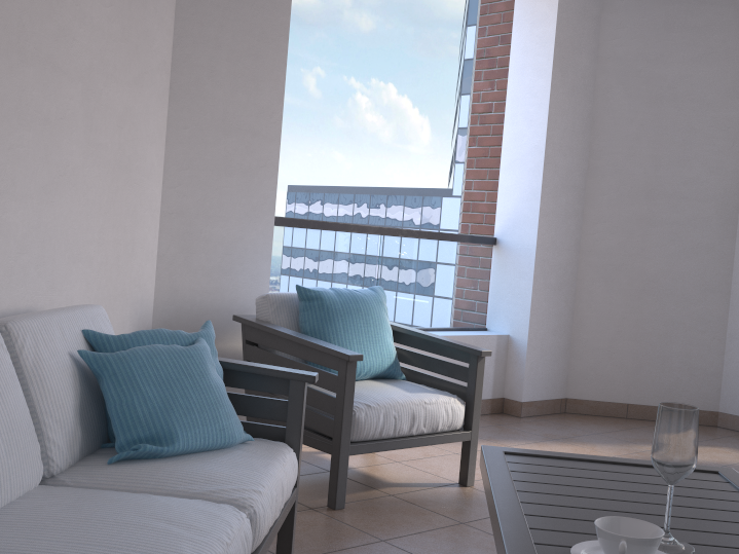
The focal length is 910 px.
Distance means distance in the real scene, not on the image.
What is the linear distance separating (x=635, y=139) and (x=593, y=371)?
153 cm

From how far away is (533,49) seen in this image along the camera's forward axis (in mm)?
5638

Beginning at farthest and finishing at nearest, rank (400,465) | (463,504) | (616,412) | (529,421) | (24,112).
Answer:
(616,412), (529,421), (400,465), (463,504), (24,112)

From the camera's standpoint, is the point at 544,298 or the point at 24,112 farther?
the point at 544,298

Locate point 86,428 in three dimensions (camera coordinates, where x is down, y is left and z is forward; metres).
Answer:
(0.39, 0.73, 2.39)

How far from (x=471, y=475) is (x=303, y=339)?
98 cm

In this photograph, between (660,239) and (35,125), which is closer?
(35,125)

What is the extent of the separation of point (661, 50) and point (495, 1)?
111 centimetres

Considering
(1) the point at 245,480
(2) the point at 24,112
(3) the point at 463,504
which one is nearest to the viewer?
(1) the point at 245,480

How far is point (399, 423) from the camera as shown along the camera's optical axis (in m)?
3.62

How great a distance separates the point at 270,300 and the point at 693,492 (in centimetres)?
213

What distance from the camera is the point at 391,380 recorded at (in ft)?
13.1

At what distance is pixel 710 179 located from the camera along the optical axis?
19.0 ft

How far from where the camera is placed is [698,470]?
2.48m

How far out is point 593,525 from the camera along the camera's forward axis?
1906 millimetres

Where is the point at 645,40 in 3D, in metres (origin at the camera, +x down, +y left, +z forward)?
(-1.52, -1.77, 5.79)

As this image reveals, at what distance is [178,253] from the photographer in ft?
13.1

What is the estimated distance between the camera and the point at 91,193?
3132 mm

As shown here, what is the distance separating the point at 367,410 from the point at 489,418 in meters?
2.15

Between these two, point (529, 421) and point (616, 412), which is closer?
point (529, 421)

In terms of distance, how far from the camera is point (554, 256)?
5701 millimetres

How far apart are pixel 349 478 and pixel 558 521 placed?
6.82 ft

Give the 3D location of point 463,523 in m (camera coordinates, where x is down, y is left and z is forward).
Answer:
(0.92, -0.35, 3.39)
